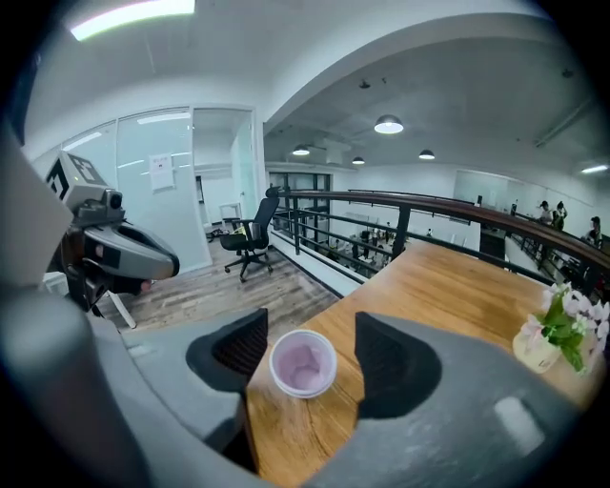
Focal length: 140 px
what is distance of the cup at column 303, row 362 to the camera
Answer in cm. I'd say 16.2 cm.
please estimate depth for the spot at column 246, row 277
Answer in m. I'd estimate 1.753 m.
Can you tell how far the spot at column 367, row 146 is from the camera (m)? I'd say 5.044 m.
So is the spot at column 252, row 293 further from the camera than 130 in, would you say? No
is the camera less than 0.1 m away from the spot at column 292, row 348 No
